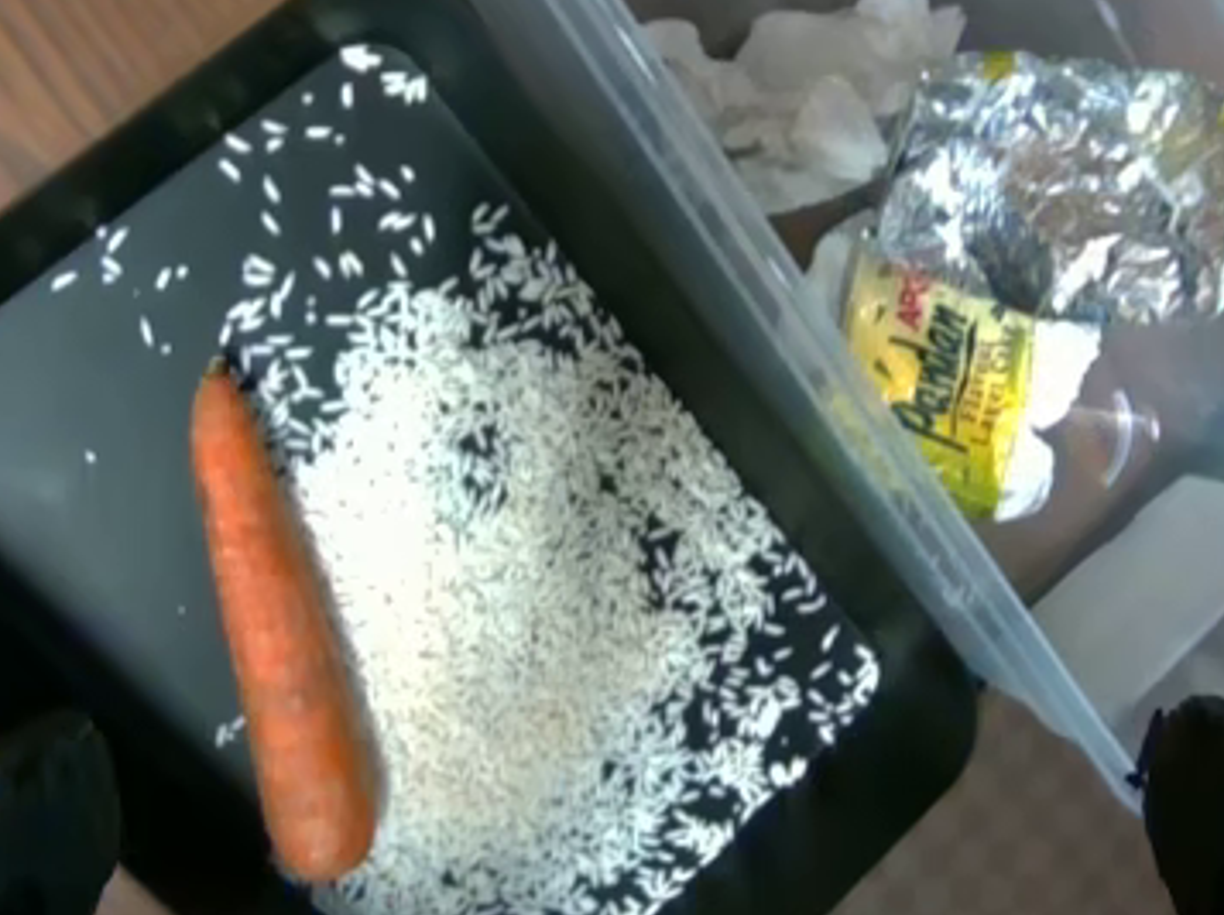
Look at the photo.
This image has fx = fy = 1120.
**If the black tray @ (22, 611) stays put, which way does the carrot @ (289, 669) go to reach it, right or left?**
left

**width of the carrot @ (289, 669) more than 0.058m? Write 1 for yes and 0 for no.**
0

